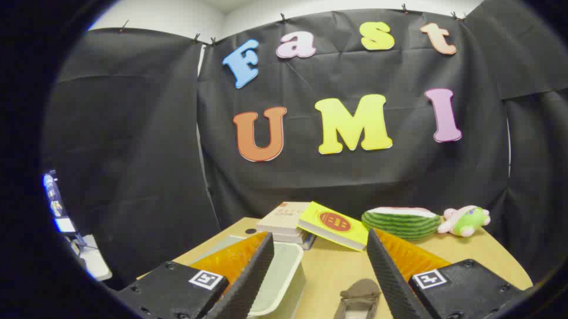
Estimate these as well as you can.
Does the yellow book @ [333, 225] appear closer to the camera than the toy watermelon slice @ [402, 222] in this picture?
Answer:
No
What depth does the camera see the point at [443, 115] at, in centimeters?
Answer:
60.8 cm
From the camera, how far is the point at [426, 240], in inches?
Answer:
18.4 in
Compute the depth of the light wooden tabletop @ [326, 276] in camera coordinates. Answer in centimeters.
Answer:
43.8 cm
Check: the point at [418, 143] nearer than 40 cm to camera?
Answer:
No
